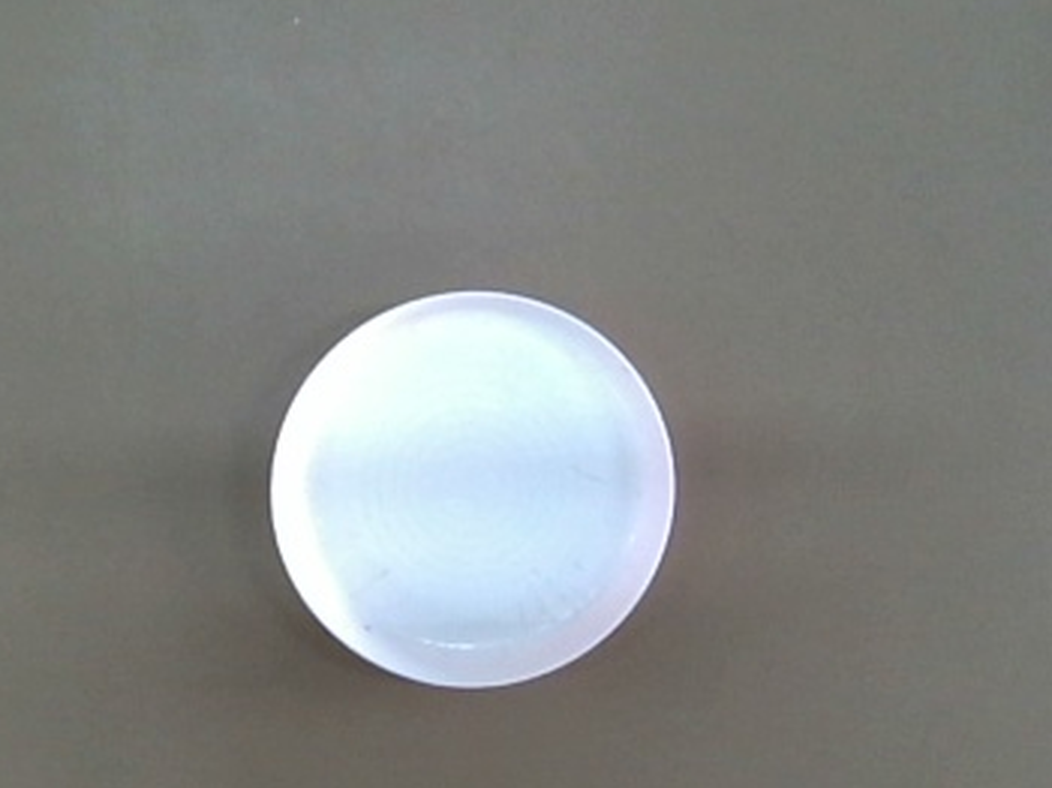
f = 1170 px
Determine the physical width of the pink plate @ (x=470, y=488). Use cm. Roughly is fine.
19 centimeters
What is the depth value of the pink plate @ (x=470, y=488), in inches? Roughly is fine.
22 inches
